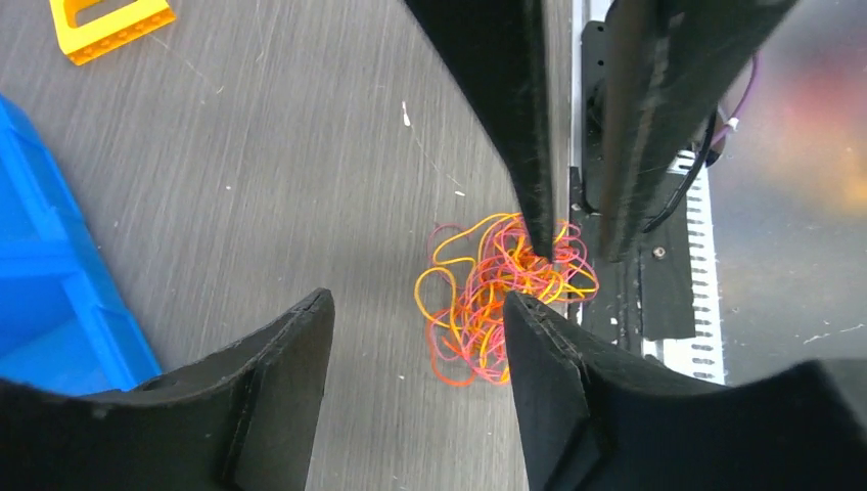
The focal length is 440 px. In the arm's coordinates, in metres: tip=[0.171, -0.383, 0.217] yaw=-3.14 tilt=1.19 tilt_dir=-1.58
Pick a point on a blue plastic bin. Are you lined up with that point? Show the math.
Blue plastic bin: at (74, 345)
Going straight down, the gripper lands at: (416, 352)
Error right in the image: about -0.254 m
Error up in the image: about 0.002 m
Image right, in the arm's axes = (cos(yaw), sin(yaw)) = (cos(-3.14), sin(-3.14)) = (-1.000, -0.002)
Image up, in the arm's axes = (-sin(yaw), cos(yaw)) = (0.002, -1.000)
Move = error right * image right + error up * image up = -0.254 * (-1.000, -0.002) + 0.002 * (0.002, -1.000) = (0.254, -0.001) m
New position = tip + move = (0.171, -0.383) + (0.254, -0.001) = (0.425, -0.384) m
Distance to move = sqrt(0.254^2 + (-0.001)^2) = 0.254 m
Lined up (within 0.02 m)? 0.254 >= 0.02, so no
